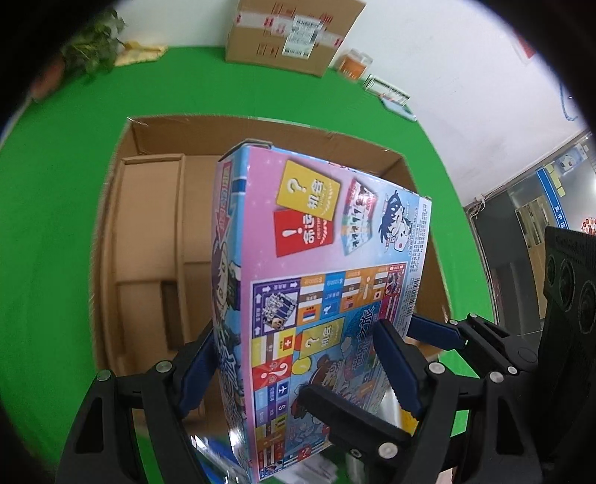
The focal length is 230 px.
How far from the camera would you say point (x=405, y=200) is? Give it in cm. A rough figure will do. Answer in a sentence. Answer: The camera is separated from point (x=405, y=200) by 11 cm.
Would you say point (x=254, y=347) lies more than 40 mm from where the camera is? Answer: Yes.
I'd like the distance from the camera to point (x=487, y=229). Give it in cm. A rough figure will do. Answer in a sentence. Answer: Point (x=487, y=229) is at a depth of 167 cm.
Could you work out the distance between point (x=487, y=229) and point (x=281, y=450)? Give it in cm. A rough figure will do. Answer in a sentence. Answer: Between point (x=487, y=229) and point (x=281, y=450), the distance is 246 cm.
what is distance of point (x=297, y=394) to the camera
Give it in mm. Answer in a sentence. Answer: Point (x=297, y=394) has a depth from the camera of 95 mm.
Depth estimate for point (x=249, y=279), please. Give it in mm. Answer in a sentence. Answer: The camera is separated from point (x=249, y=279) by 70 mm.
